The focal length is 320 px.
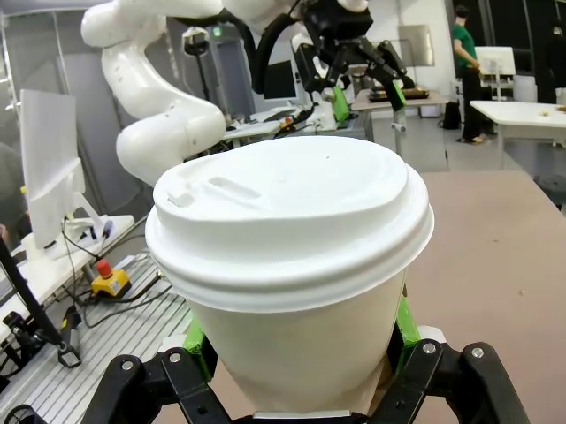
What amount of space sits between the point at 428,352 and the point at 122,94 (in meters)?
0.73

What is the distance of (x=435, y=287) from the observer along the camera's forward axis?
38.2cm

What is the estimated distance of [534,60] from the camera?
421.2cm

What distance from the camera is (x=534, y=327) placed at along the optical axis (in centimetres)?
27.1

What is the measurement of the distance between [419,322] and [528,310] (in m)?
0.14

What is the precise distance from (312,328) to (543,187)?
2092 millimetres

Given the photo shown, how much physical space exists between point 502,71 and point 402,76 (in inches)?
189.34

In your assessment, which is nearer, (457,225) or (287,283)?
(287,283)

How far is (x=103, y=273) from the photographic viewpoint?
2.384 feet

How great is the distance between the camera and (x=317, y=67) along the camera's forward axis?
1.185 ft

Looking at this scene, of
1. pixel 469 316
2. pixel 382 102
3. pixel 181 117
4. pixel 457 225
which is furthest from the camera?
pixel 382 102

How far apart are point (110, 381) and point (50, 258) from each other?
989mm

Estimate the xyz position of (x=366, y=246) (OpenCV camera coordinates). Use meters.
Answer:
(0.018, 0.006, 0.068)

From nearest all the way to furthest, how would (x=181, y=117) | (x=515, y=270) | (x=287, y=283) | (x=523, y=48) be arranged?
(x=287, y=283) < (x=515, y=270) < (x=181, y=117) < (x=523, y=48)

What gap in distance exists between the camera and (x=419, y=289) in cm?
38.8

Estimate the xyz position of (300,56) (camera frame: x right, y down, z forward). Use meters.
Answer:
(0.021, -0.197, 0.357)

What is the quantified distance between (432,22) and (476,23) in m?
0.88

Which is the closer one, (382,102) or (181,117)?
(181,117)

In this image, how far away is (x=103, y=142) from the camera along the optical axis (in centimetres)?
316.9

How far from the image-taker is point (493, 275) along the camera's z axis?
0.37 metres

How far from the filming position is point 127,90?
0.60 metres

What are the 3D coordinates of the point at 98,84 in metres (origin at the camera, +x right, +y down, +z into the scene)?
(-2.060, -1.502, 2.966)
